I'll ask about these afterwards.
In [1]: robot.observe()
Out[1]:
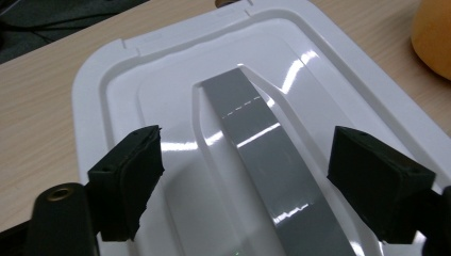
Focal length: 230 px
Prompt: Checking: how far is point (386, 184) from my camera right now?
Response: About 6.8 cm

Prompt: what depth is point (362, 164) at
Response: About 7.8 cm

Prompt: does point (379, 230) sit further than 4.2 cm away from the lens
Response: Yes

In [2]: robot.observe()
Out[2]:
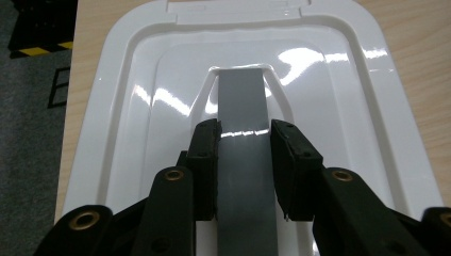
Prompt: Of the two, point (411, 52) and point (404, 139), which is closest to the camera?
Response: Point (404, 139)

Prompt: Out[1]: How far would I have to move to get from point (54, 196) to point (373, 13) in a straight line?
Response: About 43.0 cm

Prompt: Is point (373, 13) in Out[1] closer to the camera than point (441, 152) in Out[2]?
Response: No

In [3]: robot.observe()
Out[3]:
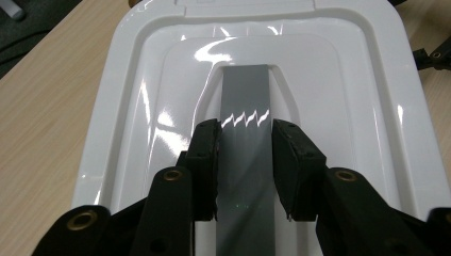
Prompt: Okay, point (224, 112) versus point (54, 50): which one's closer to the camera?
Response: Point (224, 112)

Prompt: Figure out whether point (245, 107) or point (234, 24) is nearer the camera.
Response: Point (245, 107)

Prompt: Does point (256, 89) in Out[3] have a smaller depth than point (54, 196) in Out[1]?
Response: No

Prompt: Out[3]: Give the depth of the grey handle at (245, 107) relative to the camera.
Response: About 10.3 cm

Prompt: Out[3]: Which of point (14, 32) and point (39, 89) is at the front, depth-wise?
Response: Point (39, 89)

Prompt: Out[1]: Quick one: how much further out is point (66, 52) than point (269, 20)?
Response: About 16.2 cm

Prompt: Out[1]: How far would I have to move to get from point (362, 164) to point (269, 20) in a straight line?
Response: About 14.0 cm

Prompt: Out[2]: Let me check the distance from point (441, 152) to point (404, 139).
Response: About 3.1 cm

